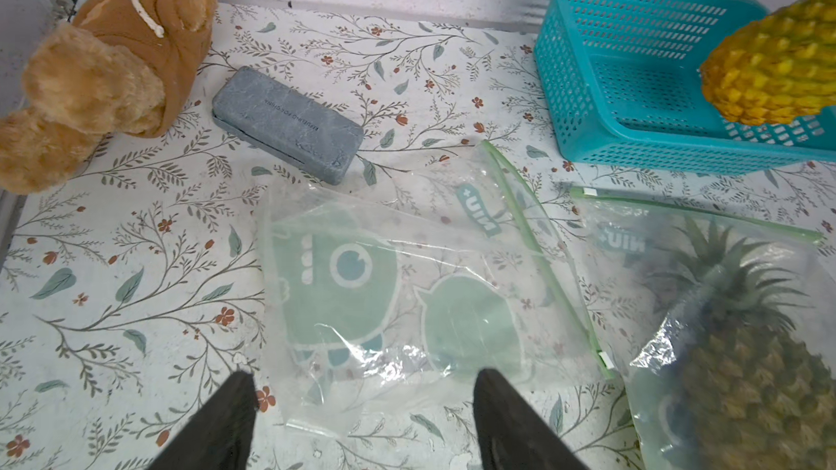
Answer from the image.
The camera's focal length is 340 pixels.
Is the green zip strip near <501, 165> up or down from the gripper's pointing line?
down

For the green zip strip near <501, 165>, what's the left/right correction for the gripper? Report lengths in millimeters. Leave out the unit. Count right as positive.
161

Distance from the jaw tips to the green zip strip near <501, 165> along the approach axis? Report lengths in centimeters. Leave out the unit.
33.8

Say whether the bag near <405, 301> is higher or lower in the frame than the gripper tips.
Higher.

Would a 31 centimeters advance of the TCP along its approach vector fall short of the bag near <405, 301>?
No.

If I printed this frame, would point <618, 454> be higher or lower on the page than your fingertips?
Lower.

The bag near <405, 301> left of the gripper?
No.

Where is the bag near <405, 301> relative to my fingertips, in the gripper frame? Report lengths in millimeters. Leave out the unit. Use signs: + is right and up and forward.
(32, -160, 201)

